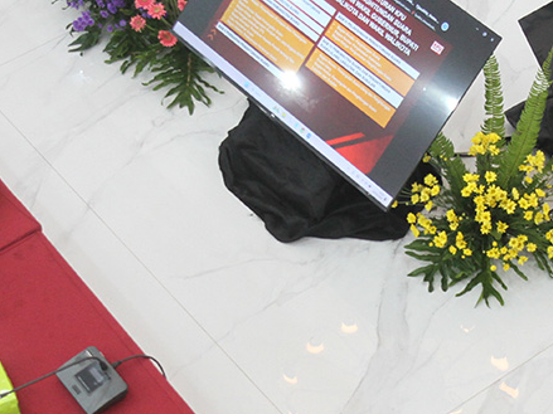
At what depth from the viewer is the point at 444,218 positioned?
4618mm

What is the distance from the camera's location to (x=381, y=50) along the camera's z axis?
13.3ft

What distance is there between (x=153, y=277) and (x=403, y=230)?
1028 mm

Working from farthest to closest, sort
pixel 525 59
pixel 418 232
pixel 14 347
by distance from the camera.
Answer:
pixel 525 59 → pixel 418 232 → pixel 14 347

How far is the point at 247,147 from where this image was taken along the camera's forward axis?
479 centimetres

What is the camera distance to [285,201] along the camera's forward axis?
4738 mm

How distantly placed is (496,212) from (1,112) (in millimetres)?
2290

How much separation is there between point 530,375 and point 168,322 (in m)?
1.42

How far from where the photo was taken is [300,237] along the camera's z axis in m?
4.73

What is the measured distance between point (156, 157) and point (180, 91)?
35 centimetres

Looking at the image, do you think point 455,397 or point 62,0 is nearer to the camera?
point 455,397

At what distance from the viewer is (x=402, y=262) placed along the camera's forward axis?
4661 millimetres

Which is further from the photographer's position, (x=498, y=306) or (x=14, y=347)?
(x=498, y=306)

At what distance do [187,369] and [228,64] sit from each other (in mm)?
1161

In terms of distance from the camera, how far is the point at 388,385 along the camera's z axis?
14.1 ft

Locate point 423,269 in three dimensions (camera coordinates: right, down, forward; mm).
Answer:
(581, 248, 4543)

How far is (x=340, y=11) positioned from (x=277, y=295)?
115 centimetres

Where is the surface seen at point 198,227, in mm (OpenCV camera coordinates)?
(-319, 87, 4844)

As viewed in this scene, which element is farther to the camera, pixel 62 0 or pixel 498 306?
pixel 62 0

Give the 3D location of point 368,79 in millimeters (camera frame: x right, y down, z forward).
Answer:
(325, -442, 4106)

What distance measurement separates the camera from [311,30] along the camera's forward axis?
167 inches

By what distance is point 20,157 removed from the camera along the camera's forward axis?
16.9 ft

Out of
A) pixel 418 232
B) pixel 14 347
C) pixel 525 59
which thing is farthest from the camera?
pixel 525 59
